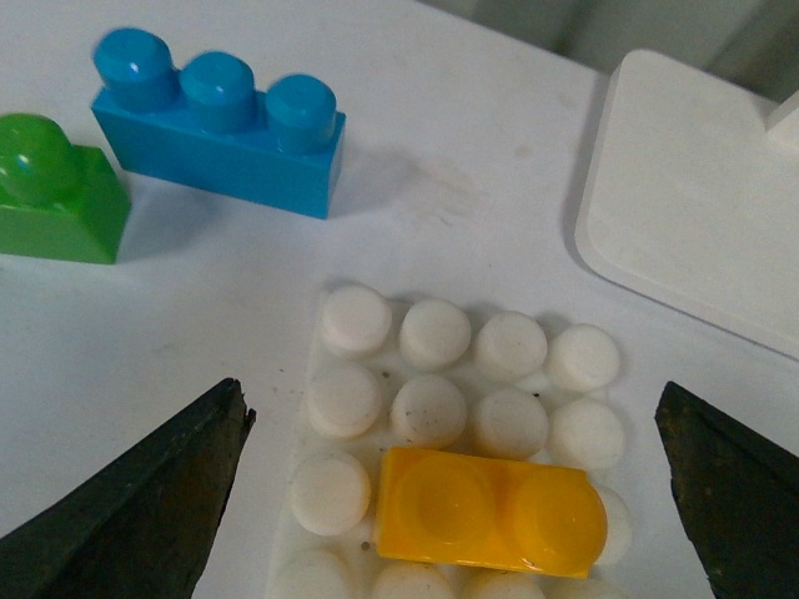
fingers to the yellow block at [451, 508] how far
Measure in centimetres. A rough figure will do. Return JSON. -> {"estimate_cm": 5}
